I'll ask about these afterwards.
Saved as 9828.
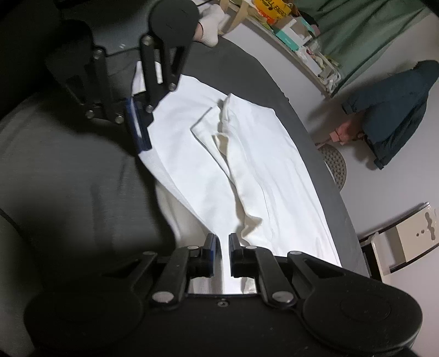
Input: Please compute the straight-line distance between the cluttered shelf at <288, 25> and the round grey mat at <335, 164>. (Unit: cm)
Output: Around 115.4 centimetres, point to point.
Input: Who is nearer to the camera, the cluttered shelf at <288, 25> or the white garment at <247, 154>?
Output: The white garment is closer to the camera.
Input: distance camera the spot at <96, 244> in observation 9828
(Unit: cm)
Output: Close to 13.6 centimetres.
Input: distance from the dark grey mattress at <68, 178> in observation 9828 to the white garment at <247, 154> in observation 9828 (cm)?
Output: Roughly 23.3 centimetres.
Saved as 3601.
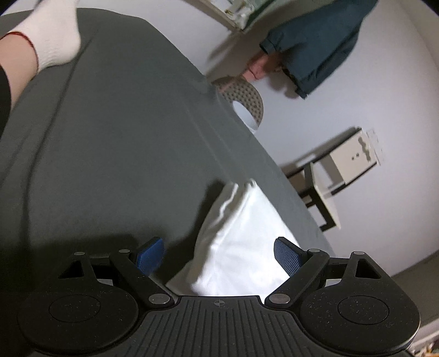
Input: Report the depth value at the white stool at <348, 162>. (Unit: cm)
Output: 134.9 centimetres from the camera.
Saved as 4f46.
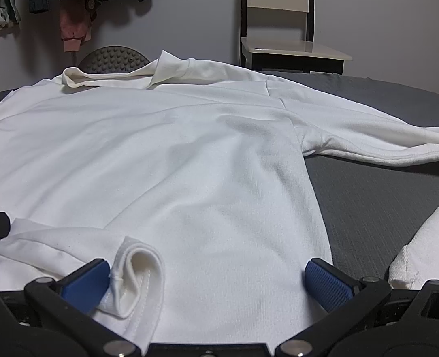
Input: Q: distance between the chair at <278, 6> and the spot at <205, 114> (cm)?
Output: 125.4 centimetres or so.
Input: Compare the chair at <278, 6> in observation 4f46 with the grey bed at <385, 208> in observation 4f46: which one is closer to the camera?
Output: The grey bed, I think.
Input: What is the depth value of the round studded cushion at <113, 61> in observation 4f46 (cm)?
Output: It's 139.6 centimetres away.
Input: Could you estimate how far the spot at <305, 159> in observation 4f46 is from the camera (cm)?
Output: That's 24.2 centimetres.
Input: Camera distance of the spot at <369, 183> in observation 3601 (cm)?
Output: I'd estimate 141.3 centimetres.
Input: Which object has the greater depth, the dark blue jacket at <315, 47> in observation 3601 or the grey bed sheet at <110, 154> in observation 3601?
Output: The dark blue jacket lies farther out.
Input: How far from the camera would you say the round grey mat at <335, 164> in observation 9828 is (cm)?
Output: 150.0 centimetres.
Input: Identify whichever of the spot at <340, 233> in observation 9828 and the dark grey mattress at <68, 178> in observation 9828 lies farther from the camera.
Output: The spot at <340, 233> in observation 9828 is further away.
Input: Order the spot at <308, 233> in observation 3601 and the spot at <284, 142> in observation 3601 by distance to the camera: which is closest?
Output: The spot at <308, 233> in observation 3601, by the look of it.
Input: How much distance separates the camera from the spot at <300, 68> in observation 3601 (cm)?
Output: Around 91.6 centimetres.
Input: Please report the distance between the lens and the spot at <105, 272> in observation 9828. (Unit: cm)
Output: The camera is 6.7 centimetres from the spot at <105, 272> in observation 9828.
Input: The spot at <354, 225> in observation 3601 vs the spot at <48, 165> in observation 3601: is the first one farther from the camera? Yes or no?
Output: yes
